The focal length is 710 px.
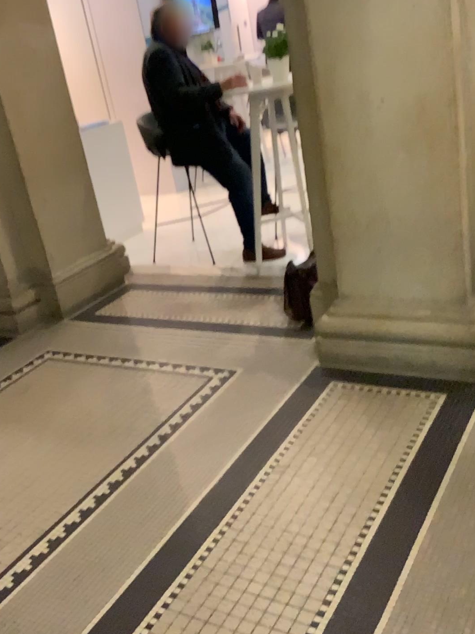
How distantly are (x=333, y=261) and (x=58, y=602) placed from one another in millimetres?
1736

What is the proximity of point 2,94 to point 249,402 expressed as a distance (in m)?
2.29

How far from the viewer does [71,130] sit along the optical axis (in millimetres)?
4335

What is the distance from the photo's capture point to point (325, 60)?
8.97 feet

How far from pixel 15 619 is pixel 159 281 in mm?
2788

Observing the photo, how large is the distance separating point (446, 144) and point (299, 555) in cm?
156

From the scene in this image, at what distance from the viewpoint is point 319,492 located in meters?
2.37

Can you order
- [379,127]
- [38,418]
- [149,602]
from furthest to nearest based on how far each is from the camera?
[38,418] > [379,127] > [149,602]

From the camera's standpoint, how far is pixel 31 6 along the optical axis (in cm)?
398

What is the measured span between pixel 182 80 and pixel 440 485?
117 inches

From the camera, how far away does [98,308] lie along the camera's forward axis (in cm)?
440

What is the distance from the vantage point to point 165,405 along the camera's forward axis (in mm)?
3087

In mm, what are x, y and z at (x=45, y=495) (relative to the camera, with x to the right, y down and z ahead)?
(-704, 654, 2607)

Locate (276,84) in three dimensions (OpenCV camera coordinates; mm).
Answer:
(217, -1310, 4030)

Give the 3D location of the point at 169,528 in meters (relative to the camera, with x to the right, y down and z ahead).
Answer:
(-0.22, 0.69, 2.32)

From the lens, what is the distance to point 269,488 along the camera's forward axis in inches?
95.6

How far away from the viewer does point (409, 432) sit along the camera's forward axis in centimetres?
260

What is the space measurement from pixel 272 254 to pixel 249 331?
3.08 ft

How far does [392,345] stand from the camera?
9.82 ft

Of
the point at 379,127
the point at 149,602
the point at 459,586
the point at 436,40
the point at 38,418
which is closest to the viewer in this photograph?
the point at 459,586

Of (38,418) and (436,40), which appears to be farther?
(38,418)

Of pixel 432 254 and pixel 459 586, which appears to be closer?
pixel 459 586

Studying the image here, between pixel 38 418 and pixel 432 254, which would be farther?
pixel 38 418
